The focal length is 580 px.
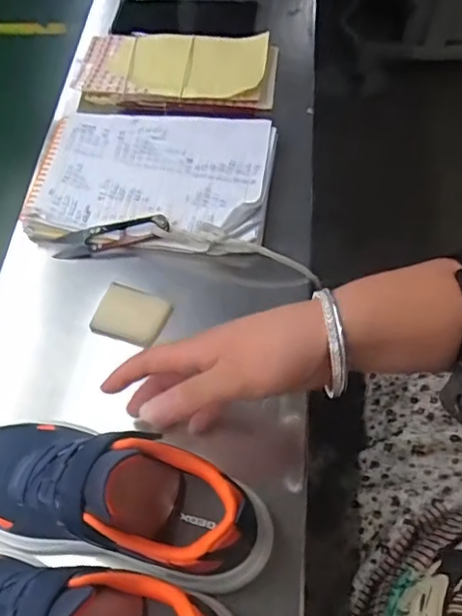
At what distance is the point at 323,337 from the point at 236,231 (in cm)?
19.2

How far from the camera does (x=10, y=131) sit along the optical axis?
32.98 inches

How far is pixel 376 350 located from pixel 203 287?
20.4 centimetres

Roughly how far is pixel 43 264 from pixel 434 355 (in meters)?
0.33

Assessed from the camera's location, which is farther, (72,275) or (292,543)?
(72,275)

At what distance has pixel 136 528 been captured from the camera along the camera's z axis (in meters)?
0.33

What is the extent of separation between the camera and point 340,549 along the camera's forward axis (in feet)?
1.56

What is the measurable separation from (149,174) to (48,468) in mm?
307

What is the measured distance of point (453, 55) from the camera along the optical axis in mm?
1726

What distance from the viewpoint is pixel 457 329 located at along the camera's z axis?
333 mm

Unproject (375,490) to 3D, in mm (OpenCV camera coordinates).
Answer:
(123, 155, 488)

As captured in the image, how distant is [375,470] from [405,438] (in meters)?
0.04

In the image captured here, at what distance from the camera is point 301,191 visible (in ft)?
1.76

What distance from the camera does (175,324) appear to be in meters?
0.51

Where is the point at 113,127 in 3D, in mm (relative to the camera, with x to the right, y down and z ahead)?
(-115, -175, 577)

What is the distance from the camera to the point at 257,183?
525mm

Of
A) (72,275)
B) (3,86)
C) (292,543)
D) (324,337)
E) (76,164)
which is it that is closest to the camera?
(324,337)

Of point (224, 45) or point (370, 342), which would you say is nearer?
point (370, 342)

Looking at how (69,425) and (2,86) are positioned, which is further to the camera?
(2,86)

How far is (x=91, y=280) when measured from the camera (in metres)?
0.49

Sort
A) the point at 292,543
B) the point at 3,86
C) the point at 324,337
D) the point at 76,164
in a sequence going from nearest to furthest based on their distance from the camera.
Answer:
the point at 324,337 < the point at 292,543 < the point at 76,164 < the point at 3,86

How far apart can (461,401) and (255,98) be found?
0.38 m

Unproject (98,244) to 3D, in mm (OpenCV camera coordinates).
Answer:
(-115, -55, 500)
